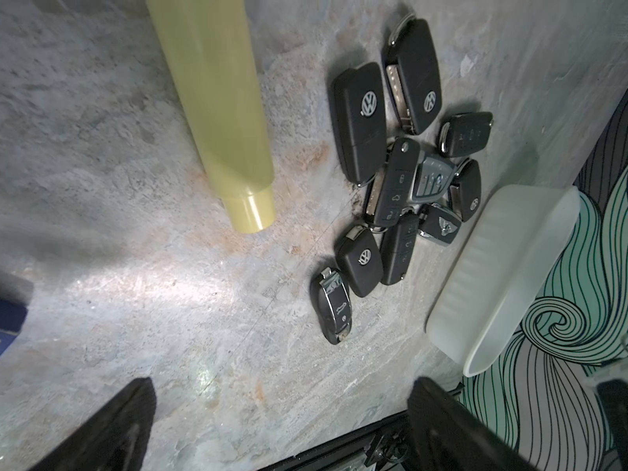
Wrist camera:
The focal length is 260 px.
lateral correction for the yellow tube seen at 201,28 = left by 1.0 in
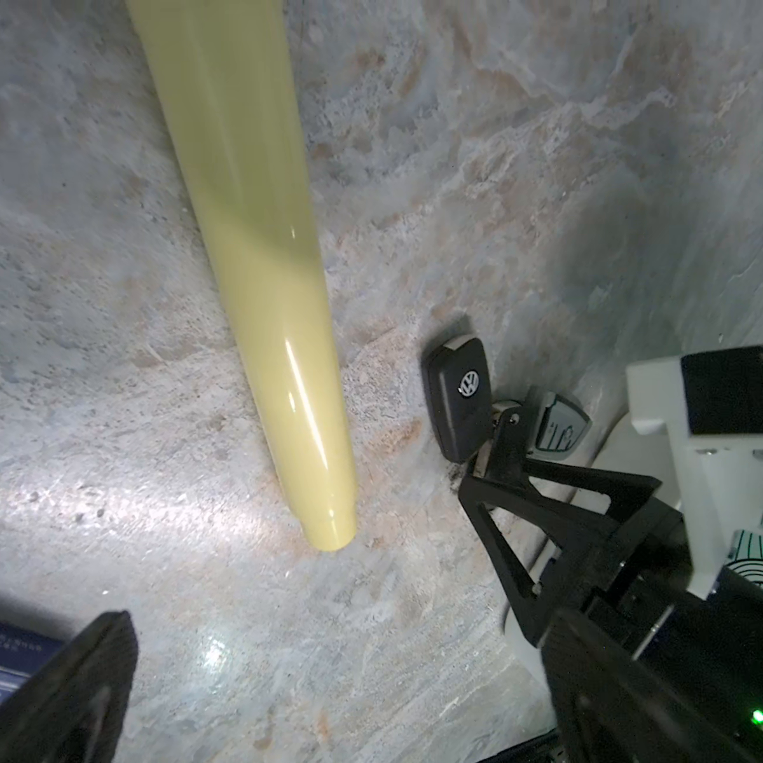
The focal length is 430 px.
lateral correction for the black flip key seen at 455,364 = right by 2.2 in
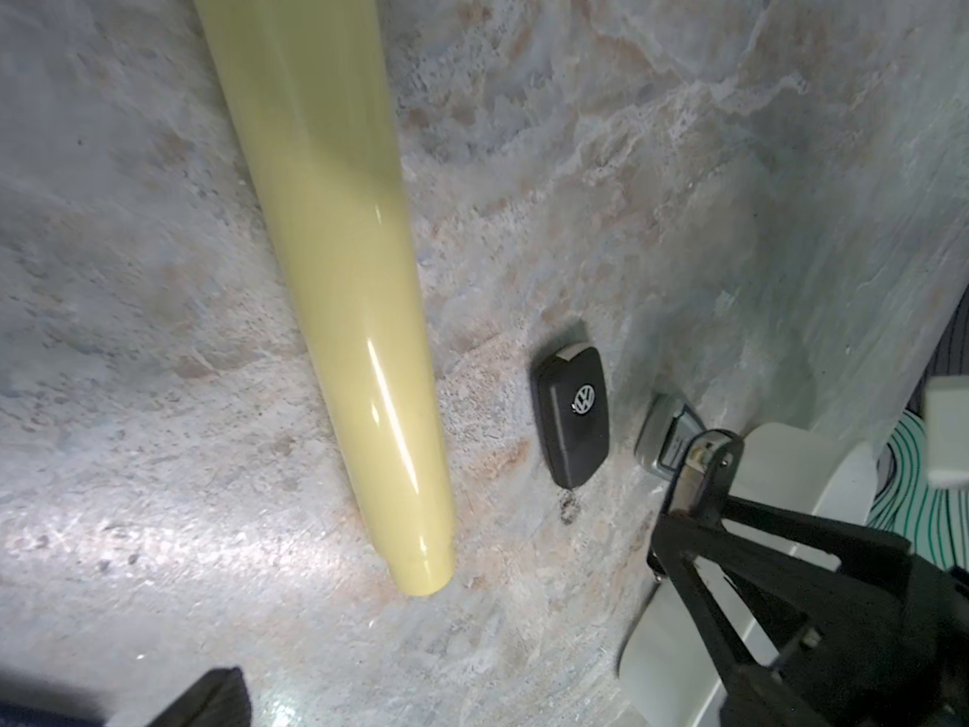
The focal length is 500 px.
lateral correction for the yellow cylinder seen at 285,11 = left by 1.4 in
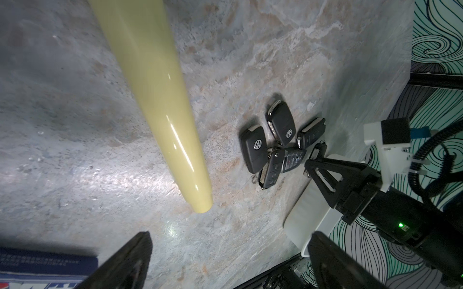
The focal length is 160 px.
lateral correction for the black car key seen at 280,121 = right by 2.7 in
